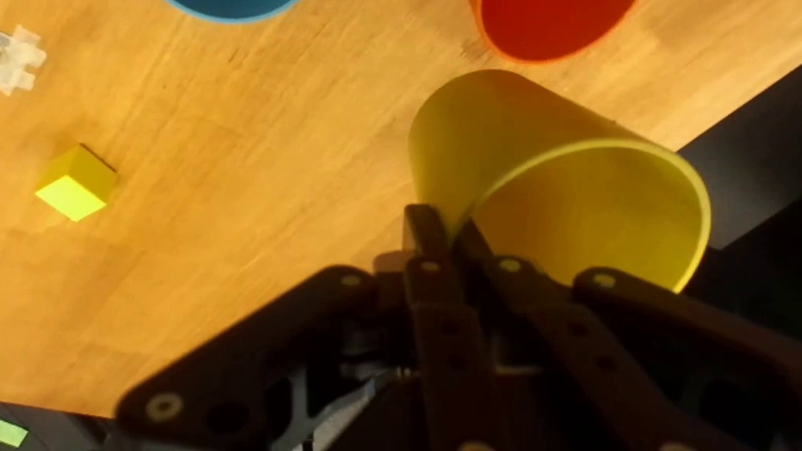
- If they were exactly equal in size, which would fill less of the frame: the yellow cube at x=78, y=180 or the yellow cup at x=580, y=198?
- the yellow cube
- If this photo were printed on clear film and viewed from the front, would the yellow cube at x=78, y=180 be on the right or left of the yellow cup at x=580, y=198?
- left
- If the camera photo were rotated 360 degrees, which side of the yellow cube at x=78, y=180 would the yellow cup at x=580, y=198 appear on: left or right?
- right
